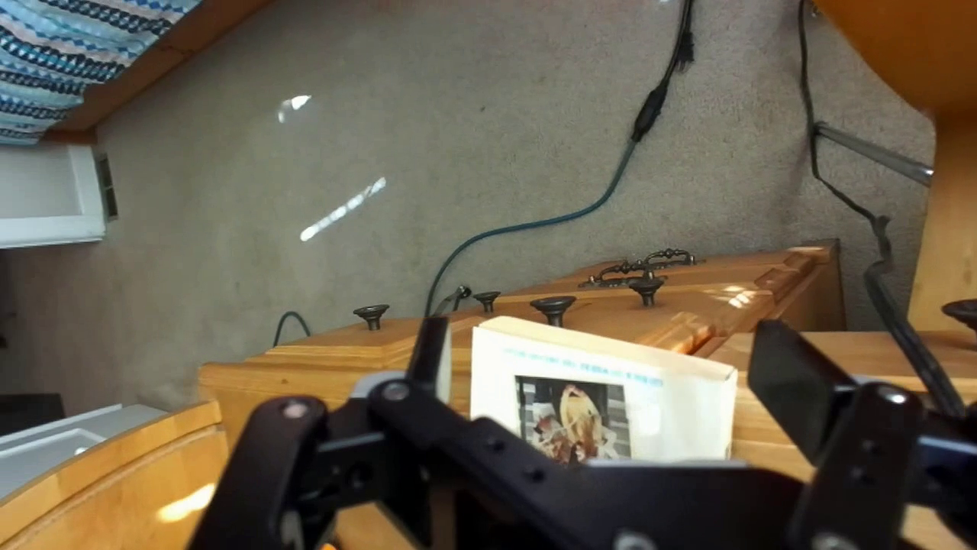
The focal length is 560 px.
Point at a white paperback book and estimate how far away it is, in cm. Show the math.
Pixel: (601, 398)
Edge pixels: (472, 376), (731, 431)
Span in pixels = √((731 - 472)² + (431 - 376)²) = 265 px
Actual span ≈ 10.5 cm
Depth = focal length × actual span / span in pixels = 560 × 10.5 / 265 = 22.2 cm
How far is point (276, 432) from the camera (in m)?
0.100
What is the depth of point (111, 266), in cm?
268.5
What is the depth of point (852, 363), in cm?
23.7
